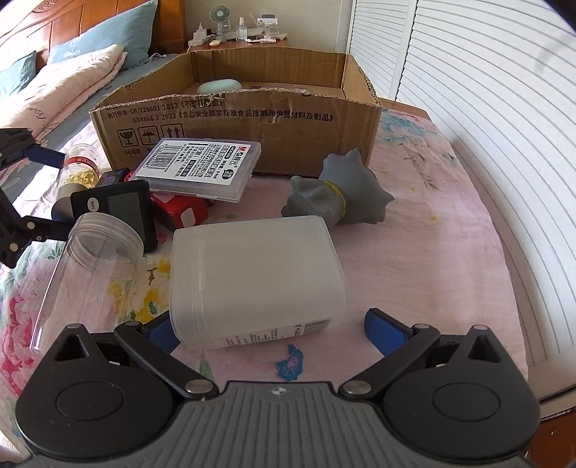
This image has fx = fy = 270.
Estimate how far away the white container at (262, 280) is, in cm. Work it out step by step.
True span ≈ 8.1 cm
Edge pixels: (169, 290), (343, 274)
Apparent span = √((343 - 169)² + (290 - 274)²) = 175 px
Depth = focal length · true span / apparent span = 270 · 8.1 / 175 = 12.5 cm
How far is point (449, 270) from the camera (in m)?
0.168
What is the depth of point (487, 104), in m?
0.302
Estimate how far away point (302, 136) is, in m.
0.191
